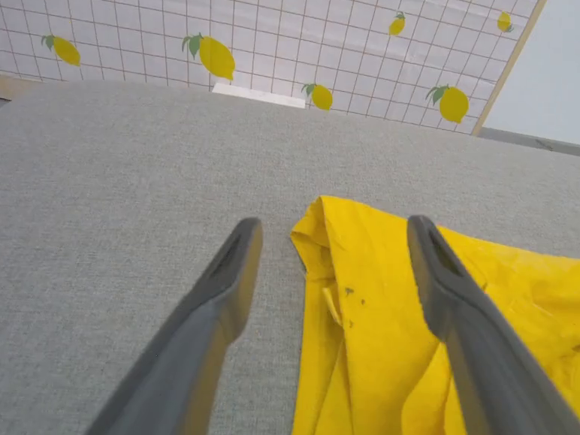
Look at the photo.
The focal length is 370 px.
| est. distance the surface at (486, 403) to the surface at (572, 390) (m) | 0.184 |
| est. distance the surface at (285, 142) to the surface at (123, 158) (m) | 0.136 |
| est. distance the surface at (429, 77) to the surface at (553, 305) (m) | 0.772 |
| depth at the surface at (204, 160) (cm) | 30.7 |
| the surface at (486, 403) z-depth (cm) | 6.1 |
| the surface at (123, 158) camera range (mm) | 298 |
